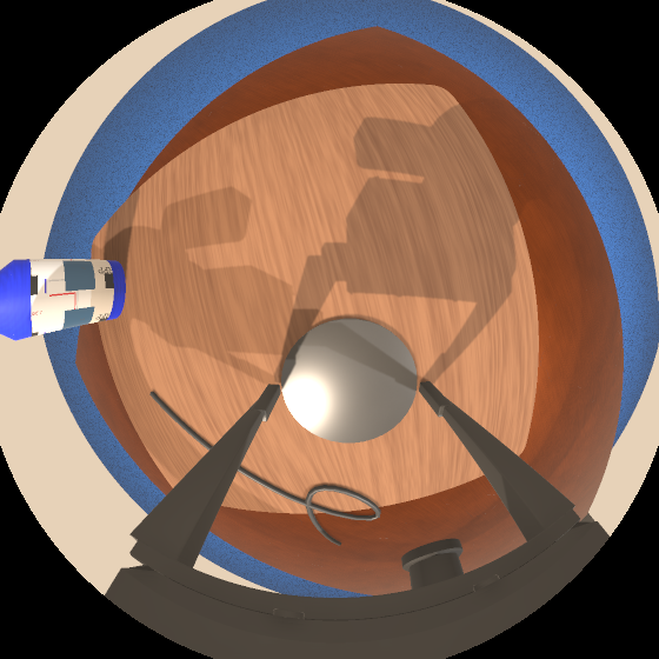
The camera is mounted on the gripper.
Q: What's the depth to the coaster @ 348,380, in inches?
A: About 5.1 in
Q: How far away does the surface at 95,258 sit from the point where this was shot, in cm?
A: About 14.2 cm
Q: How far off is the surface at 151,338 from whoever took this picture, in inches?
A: About 5.7 in
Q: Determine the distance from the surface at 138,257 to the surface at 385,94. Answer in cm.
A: About 25.1 cm
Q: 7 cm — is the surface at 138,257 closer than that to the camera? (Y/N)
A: N
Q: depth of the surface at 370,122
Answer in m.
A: About 0.102 m
